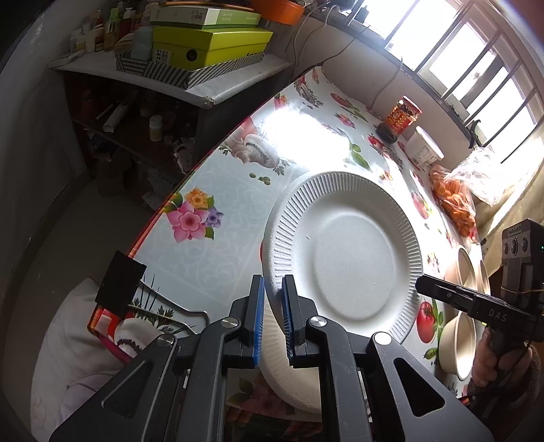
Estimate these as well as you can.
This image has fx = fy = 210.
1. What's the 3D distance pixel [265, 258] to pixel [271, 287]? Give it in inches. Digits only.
0.7
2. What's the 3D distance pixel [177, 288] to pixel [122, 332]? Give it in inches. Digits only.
2.5
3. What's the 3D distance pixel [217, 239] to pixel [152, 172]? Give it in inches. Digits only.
27.5
